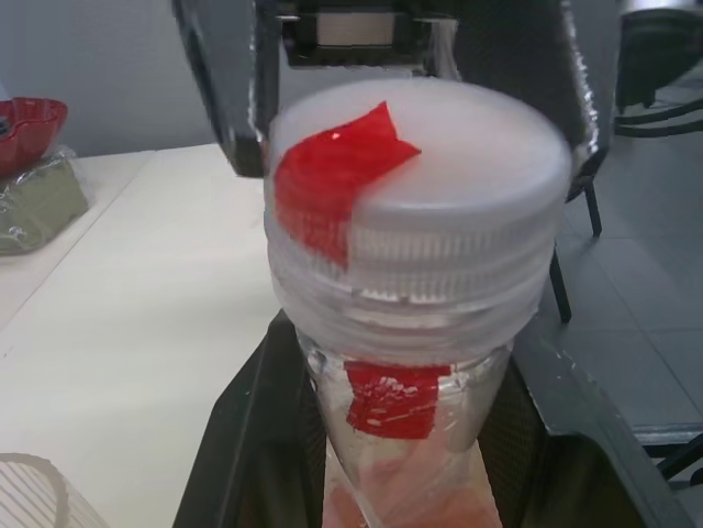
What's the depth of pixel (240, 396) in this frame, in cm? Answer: Pixel (240, 396) sits 6.2 centimeters from the camera.
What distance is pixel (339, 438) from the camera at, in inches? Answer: Relative to the camera, pixel (339, 438) sits at a depth of 2.6 inches.
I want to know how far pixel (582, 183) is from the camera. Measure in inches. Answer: From the viewpoint of this photo, pixel (582, 183) is 2.4 inches away.
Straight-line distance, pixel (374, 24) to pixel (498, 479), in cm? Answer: Between pixel (374, 24) and pixel (498, 479), the distance is 9.3 centimeters.
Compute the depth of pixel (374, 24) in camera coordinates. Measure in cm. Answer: Looking through the camera, pixel (374, 24) is about 9.6 centimeters away.
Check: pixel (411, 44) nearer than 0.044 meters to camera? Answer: Nope.
